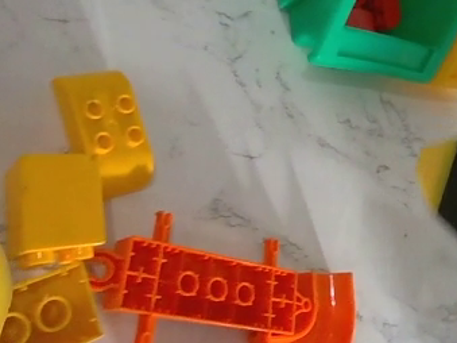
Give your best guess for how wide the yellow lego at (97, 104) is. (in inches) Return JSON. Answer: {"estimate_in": 1.3}
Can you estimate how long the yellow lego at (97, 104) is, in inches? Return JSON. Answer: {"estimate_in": 2.4}
